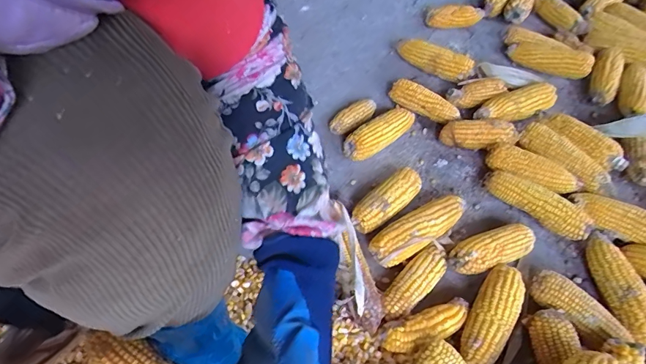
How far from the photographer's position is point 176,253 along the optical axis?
0.707 feet

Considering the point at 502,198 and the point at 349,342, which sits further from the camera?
the point at 502,198

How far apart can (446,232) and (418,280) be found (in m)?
0.11

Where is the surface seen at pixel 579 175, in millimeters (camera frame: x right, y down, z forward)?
(439, -11, 708)

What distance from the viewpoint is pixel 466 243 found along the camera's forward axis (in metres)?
0.63

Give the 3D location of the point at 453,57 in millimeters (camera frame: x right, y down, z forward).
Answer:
(268, -255, 850)

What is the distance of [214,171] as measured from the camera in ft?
0.73

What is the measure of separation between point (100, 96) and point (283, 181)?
18.0 centimetres

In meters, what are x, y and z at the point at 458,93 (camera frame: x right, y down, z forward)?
(0.277, -0.182, 0.850)

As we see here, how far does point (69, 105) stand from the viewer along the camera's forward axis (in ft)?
0.51

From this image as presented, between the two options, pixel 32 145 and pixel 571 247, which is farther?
pixel 571 247

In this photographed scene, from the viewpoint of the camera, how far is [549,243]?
685 millimetres

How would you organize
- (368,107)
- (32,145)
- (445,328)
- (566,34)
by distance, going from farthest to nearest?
(566,34), (368,107), (445,328), (32,145)

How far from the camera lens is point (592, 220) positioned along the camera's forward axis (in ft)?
2.17

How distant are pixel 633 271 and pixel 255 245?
568 millimetres

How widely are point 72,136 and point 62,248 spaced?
0.174 feet

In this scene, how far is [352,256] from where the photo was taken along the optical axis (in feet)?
1.97

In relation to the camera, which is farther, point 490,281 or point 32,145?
point 490,281

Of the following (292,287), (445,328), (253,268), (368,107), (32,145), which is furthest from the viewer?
(368,107)

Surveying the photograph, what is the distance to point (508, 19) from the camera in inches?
40.27

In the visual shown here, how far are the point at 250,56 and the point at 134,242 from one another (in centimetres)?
19.1

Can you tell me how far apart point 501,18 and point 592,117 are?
36.2 cm

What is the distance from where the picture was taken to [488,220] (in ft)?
2.26
